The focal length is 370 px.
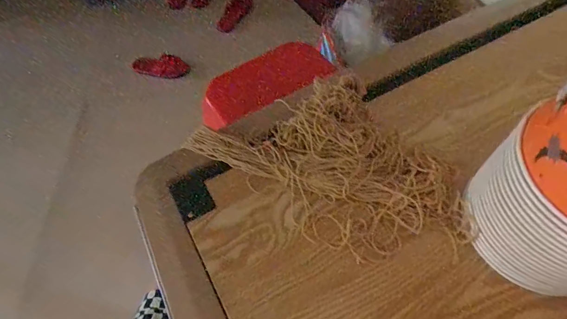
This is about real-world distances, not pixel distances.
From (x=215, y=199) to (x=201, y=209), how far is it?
0.066 feet

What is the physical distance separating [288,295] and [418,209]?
0.179 metres

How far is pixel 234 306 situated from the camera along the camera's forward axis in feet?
1.302

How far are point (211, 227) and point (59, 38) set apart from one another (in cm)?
31.2

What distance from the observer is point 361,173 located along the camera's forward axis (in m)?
0.444

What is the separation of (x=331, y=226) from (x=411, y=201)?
0.099 m

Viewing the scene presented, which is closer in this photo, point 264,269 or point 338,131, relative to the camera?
point 264,269

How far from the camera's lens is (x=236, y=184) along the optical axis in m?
0.460

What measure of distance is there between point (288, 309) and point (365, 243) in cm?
11.2

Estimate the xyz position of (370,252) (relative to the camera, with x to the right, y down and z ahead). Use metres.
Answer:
(0.097, 0.105, 0.414)

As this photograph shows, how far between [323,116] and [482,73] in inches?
10.34

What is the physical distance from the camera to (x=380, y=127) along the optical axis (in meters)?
0.486

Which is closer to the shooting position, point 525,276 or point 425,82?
point 525,276

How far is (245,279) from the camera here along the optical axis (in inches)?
16.21

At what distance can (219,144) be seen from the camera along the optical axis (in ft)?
1.563

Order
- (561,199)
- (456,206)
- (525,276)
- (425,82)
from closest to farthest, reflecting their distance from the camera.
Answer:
(561,199), (525,276), (456,206), (425,82)

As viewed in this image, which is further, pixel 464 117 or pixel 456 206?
pixel 464 117

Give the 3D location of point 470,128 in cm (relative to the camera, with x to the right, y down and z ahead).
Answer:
(24.8, -4.2, 48.9)

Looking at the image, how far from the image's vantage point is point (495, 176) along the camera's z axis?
1.291 feet

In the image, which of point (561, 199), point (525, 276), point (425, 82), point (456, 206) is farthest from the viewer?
point (425, 82)

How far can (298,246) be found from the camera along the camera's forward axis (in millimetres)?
425

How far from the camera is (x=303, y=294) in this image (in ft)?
1.310

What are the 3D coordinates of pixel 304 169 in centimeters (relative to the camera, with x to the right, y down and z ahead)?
(2.5, 1.2, 45.2)
